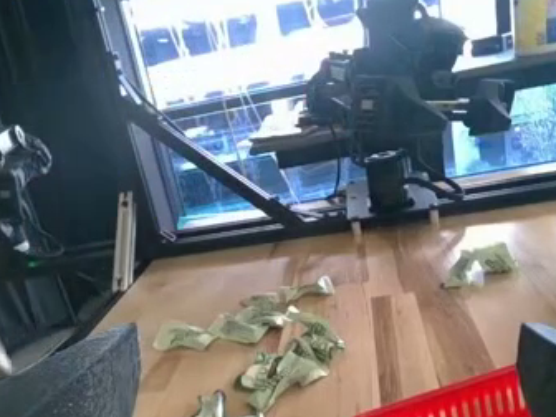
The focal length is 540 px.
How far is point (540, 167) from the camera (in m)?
0.808
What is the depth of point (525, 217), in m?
0.686
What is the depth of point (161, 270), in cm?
76.0
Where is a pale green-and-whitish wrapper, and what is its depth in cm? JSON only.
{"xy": [179, 335], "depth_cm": 54.7}
